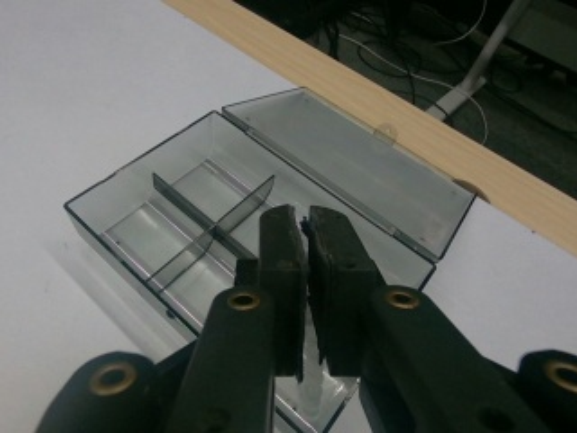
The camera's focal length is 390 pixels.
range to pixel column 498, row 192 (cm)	37.7
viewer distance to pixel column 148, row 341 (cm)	22.4
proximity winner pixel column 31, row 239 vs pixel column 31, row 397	pixel column 31, row 397
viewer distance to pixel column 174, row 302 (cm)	23.9
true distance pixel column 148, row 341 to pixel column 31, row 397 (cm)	6.4
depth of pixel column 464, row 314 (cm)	27.1
